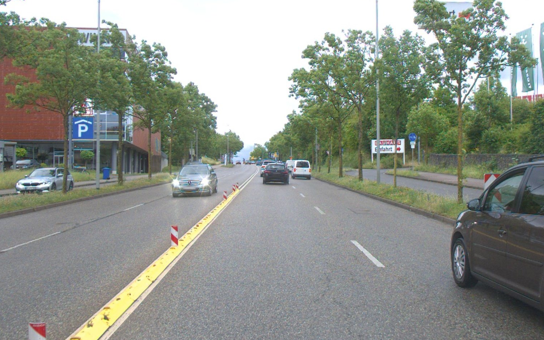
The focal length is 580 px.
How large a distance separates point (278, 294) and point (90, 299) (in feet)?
7.07

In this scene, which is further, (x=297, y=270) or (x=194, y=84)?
(x=194, y=84)

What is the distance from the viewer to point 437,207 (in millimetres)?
18376

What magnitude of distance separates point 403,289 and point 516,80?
129 ft

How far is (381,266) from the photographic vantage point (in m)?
8.74

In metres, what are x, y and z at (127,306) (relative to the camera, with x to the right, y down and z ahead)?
(-1.50, 1.35, 6.08)

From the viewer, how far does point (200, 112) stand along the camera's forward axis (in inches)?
2225

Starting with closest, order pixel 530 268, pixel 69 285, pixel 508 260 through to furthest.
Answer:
pixel 530 268
pixel 508 260
pixel 69 285

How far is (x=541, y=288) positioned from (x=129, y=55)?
1426 inches

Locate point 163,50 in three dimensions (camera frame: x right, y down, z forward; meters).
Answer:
(-6.72, -7.09, 36.20)

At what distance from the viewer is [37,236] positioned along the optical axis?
12.9 m

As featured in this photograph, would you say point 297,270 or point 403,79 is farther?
point 403,79

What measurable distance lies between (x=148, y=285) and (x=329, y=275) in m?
2.48

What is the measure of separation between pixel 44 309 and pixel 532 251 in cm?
502

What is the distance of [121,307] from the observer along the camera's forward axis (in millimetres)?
5982

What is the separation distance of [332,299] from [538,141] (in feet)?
98.6

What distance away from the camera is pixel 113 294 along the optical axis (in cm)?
682

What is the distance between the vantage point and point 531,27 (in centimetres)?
3831

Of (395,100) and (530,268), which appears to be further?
(395,100)

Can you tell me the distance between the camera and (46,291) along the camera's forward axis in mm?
7085

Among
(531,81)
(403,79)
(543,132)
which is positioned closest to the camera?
(403,79)

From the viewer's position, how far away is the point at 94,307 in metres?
6.21

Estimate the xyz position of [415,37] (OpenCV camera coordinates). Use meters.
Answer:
(6.77, -5.96, 27.34)
